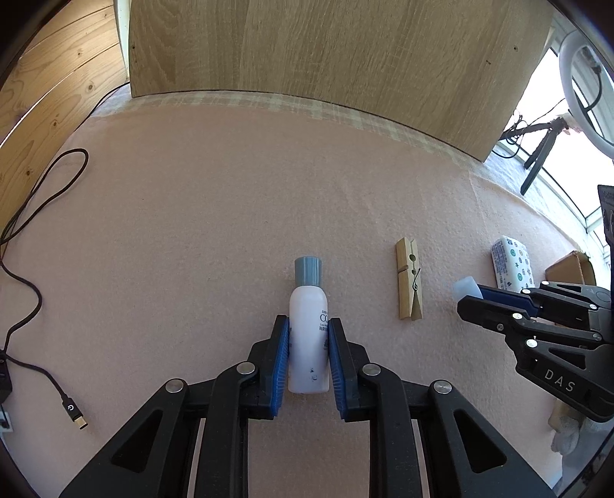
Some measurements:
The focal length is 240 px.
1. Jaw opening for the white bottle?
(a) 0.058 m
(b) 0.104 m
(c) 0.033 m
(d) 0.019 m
d
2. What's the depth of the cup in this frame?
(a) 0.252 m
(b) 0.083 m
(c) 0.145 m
c
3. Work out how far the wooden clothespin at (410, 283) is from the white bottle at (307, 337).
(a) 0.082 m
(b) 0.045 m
a
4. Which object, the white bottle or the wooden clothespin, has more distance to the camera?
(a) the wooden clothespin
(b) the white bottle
a
